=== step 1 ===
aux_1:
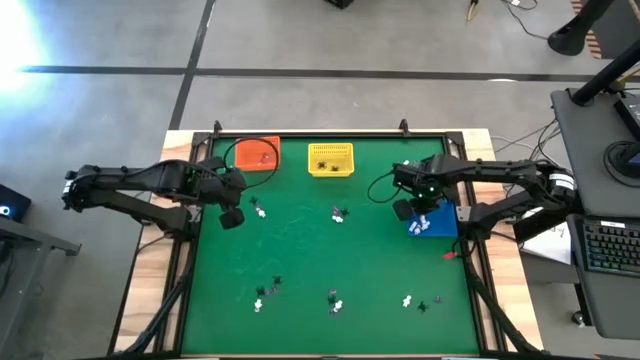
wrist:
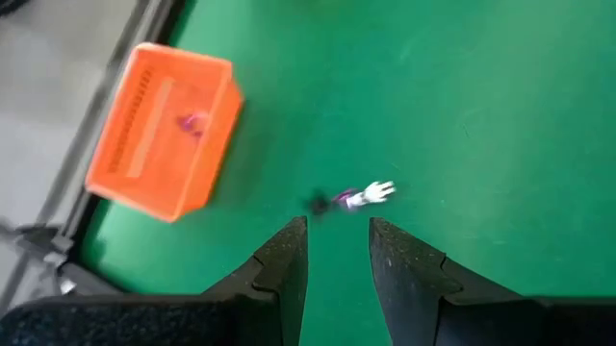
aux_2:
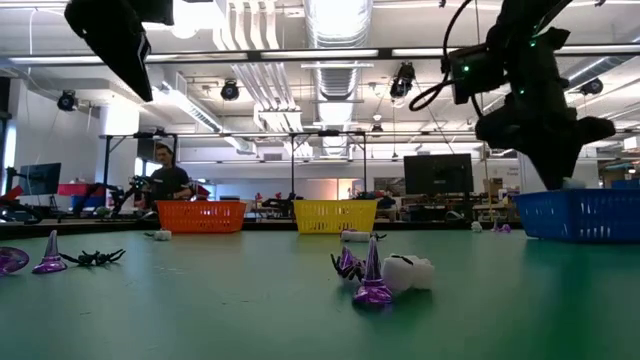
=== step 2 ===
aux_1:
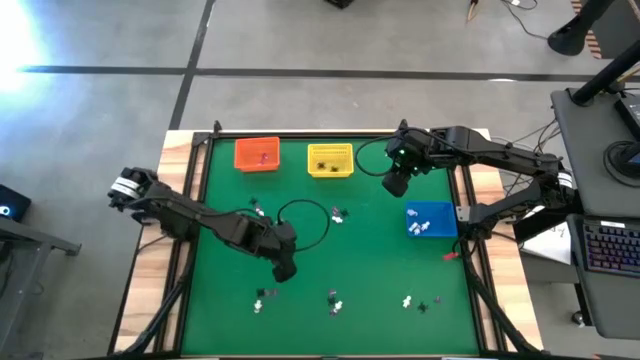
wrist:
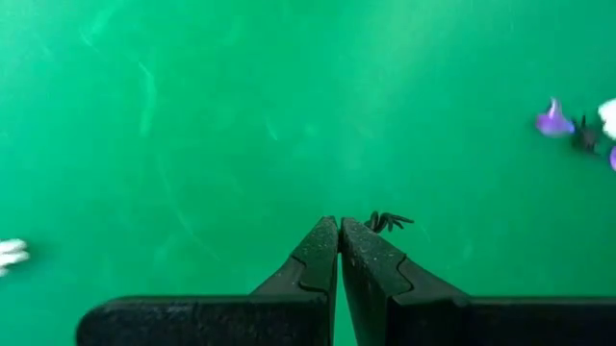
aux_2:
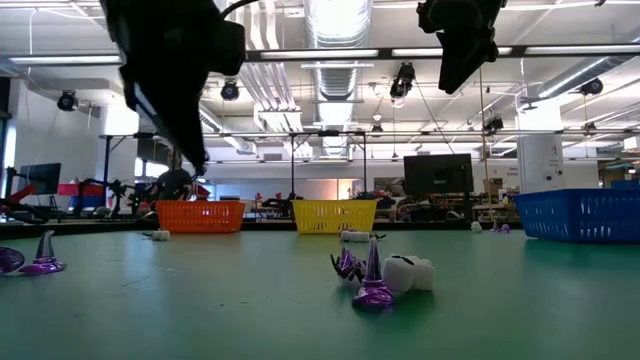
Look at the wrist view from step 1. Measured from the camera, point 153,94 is 13.2 inches away.
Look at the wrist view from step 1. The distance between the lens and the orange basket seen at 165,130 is 13.7 inches.
